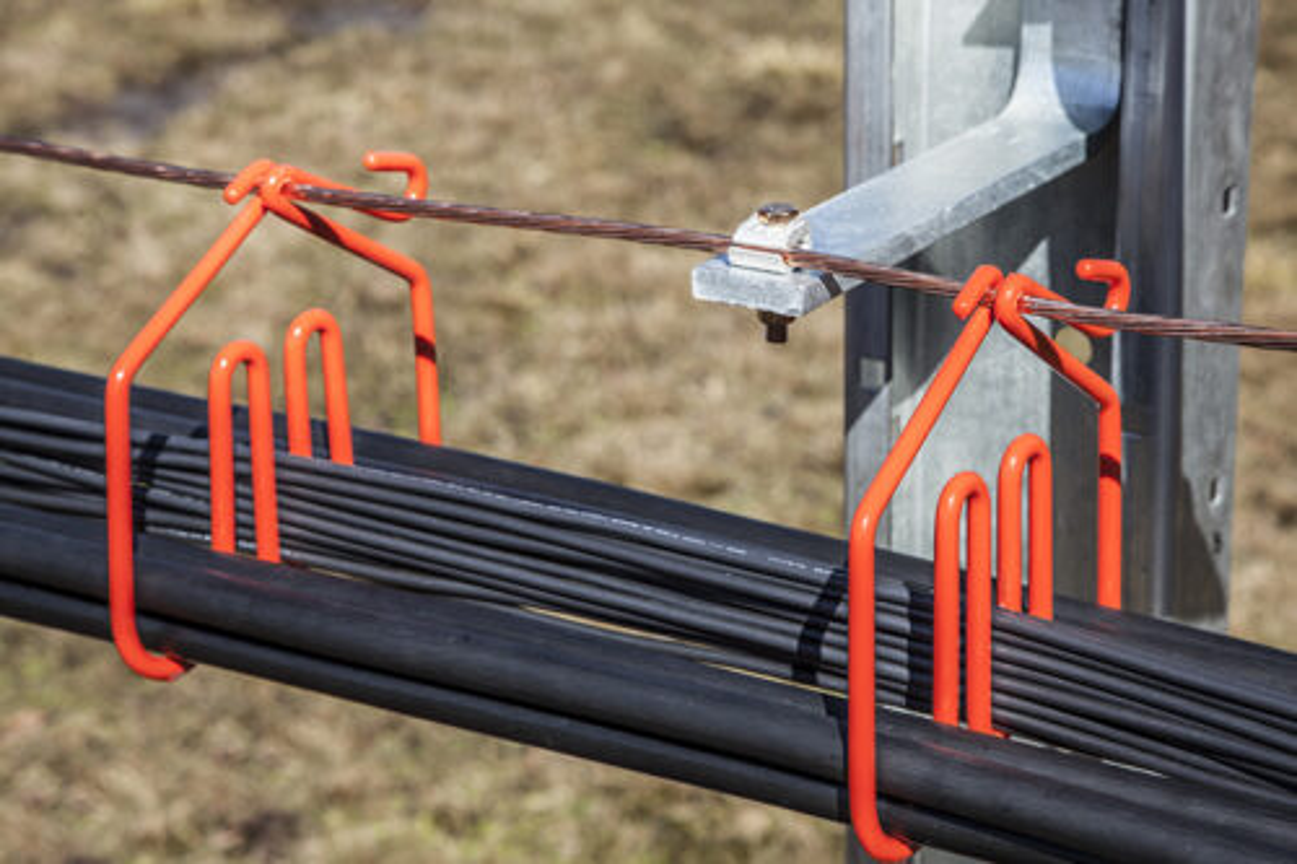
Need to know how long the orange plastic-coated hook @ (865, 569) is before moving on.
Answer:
19.3 cm
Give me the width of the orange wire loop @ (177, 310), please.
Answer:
11.5 cm
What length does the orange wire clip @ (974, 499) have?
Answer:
20.9 cm
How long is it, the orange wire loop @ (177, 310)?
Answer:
20.8 cm
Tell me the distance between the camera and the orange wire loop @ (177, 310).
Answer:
97.3 cm
